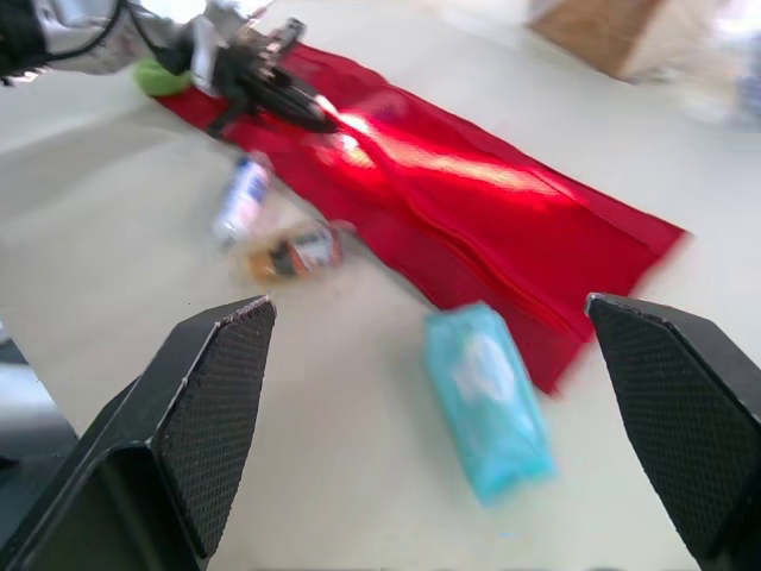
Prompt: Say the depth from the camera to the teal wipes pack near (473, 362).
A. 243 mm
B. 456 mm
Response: A

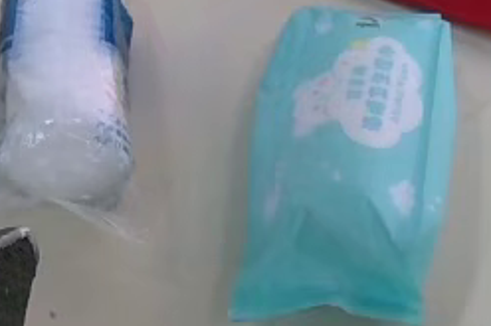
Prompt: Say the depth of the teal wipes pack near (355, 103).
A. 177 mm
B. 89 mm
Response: A

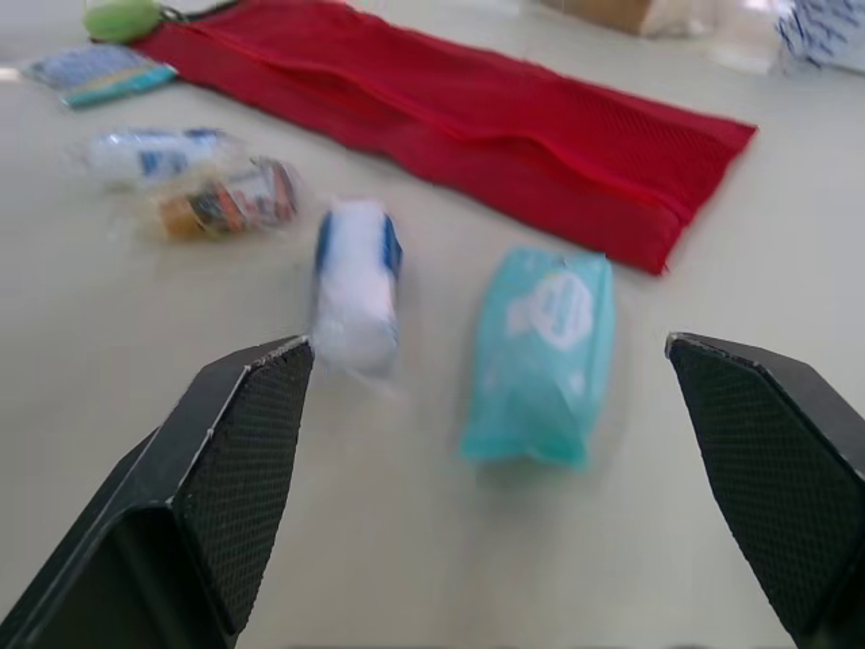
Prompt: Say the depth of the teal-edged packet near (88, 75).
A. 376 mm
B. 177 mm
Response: A

